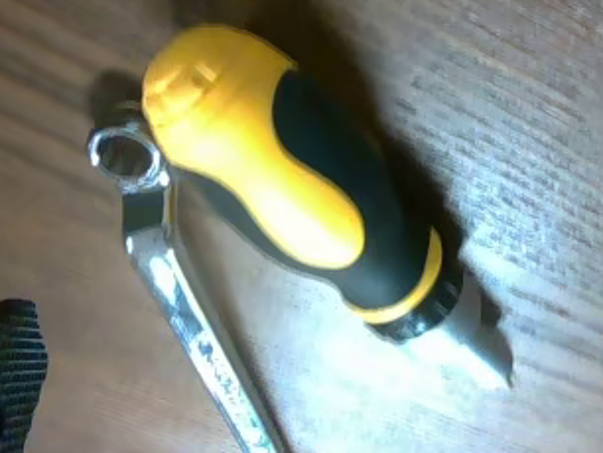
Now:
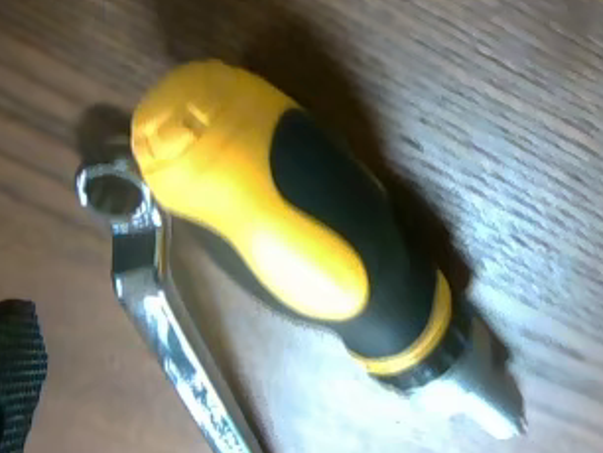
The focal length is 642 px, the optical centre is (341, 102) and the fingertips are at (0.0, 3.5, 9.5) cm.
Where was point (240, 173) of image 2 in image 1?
[244, 129]
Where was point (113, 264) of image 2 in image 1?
[123, 224]
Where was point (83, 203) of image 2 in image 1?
[95, 164]
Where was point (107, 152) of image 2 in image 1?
[118, 116]
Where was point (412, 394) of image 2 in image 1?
[407, 344]
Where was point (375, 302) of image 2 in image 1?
[371, 253]
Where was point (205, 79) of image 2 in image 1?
[212, 40]
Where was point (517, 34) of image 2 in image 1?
[502, 1]
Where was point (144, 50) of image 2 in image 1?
[153, 18]
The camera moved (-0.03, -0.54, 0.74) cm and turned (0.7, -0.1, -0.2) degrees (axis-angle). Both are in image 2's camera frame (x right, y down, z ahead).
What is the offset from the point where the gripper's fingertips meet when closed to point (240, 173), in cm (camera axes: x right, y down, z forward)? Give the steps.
Same point in image 1: (244, 129)
Lens distortion: small
Corrected for the turn = (244, 129) rotated by (-0.7, 0.1, 0.2) degrees = (245, 137)
Parallax in y = 137 - 173 = -36 px
Pixels from centre = 137 - 102 = 35 px
Depth = (focal length · move down - pixels from centre · move ahead) / parallax = (642 · (-0.54) - 35 · 0.74) / (-36) = (-346.68 - 25.9) / (-36) = -372.58 / (-36) = 10.3 cm
Right of the camera = (x - centre x) · depth / focal length = (240 - 341) · 10.3 / 642 = -1.6 cm
Down from the camera = (y - centre y) · depth / focal length = (173 - 102) · 10.3 / 642 = 1.1 cm
Offset = (right, down, depth) - fingertips = (-1.6, 1.1, 10.3) - (0.0, 3.5, 9.5) = (-1.6, -2.4, 0.8) cm
Is that point where the fingertips would close? no
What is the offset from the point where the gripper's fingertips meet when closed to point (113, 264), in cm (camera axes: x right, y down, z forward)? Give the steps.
Same point in image 1: (123, 224)
Lens distortion: small
Corrected for the turn = (123, 224) rotated by (-0.7, 0.1, 0.2) degrees = (123, 231)
Parallax in y = 231 - 264 = -33 px
Pixels from centre = 231 - 102 = 129 px
Depth = (focal length · move down - pixels from centre · move ahead) / parallax = (642 · (-0.54) - 129 · 0.74) / (-33) = (-346.68 - 95.46) / (-33) = -442.14 / (-33) = 13.4 cm
Right of the camera = (x - centre x) · depth / focal length = (113 - 341) · 13.4 / 642 = -4.8 cm
Down from the camera = (y - centre y) · depth / focal length = (264 - 102) · 13.4 / 642 = 3.4 cm
Offset = (right, down, depth) - fingertips = (-4.8, 3.4, 13.4) - (0.0, 3.5, 9.5) = (-4.8, -0.1, 3.9) cm
Is that point where the fingertips would close? no
